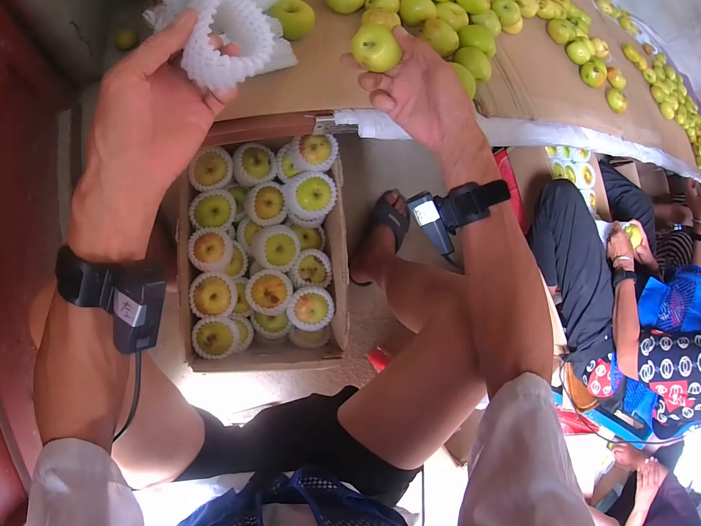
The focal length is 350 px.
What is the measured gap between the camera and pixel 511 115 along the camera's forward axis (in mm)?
507

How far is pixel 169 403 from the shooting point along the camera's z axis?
35.8 cm

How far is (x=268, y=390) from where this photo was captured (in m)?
0.756

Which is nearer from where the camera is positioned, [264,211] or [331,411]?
[331,411]

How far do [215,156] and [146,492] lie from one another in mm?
526

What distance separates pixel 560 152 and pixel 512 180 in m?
0.175

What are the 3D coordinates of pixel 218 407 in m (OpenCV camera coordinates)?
(-0.293, 0.330, 0.706)

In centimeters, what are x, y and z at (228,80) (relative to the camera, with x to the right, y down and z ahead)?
(-7.5, -12.4, 20.1)

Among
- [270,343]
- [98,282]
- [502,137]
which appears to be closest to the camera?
[98,282]

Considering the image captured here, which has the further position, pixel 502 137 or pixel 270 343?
pixel 270 343

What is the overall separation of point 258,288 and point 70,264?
40.2cm

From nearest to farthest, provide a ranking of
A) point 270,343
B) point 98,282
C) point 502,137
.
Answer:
point 98,282
point 502,137
point 270,343

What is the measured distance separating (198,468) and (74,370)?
250 mm

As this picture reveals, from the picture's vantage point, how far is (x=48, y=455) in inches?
6.59

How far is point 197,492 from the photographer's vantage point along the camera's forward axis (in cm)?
32.0

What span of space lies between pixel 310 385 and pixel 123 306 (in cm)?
66.3

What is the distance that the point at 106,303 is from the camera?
19.3 cm

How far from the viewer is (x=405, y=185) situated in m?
0.911

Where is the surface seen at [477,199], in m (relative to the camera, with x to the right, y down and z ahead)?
(0.124, -0.061, 0.317)

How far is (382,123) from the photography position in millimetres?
428

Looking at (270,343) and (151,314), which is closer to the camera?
(151,314)

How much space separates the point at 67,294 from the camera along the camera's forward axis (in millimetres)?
180

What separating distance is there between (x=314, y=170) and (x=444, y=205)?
0.284 metres
